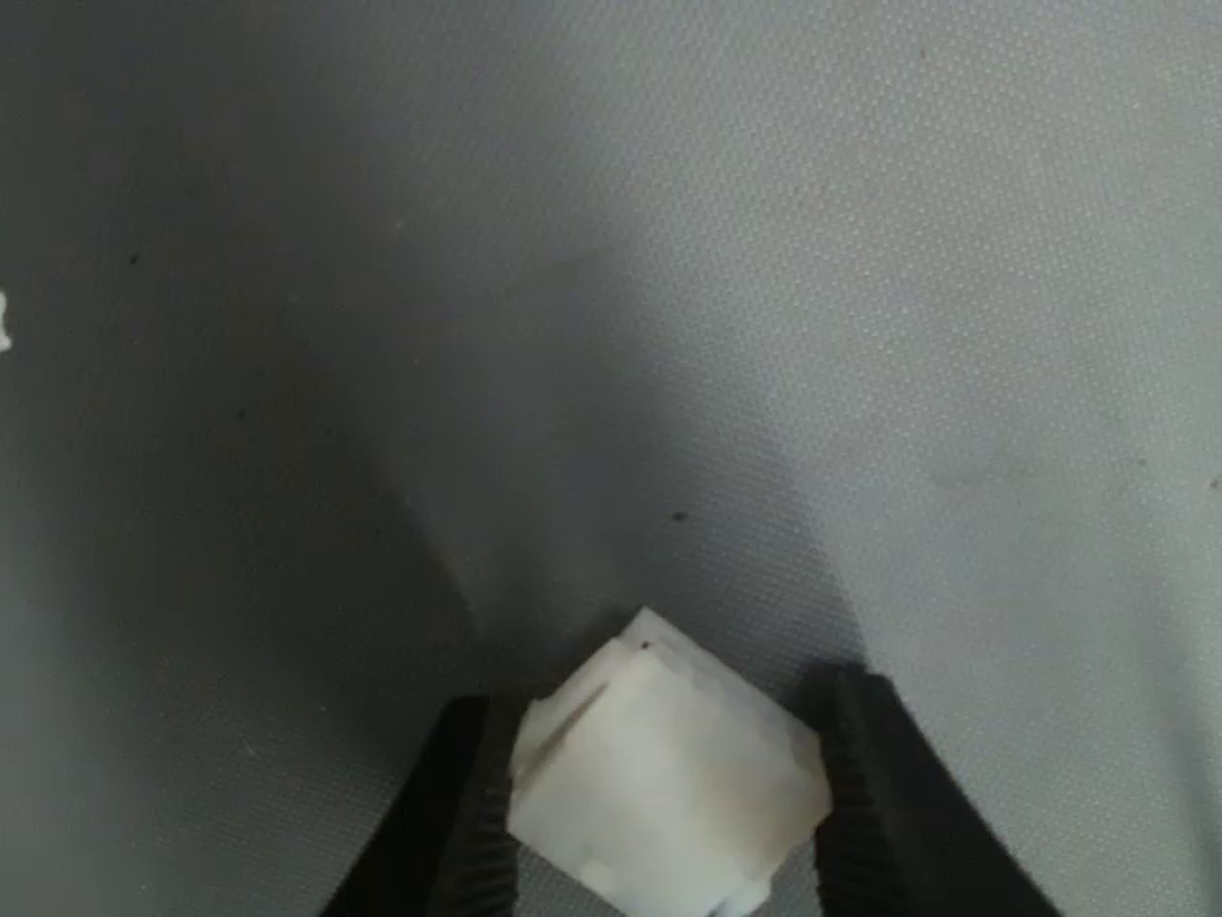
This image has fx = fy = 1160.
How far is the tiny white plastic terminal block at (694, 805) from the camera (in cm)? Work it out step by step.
Real size: about 2.8 cm
Edge pixels: (548, 698), (778, 866)
Size in the image = sqrt((778 - 548)^2 + (866 - 698)^2) = 285 px
Depth = focal length * real size / size in the image = 1160 * 2.8 / 285 = 11.4 cm
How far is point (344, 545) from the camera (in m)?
0.119
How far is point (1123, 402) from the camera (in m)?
0.114
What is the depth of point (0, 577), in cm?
12.1
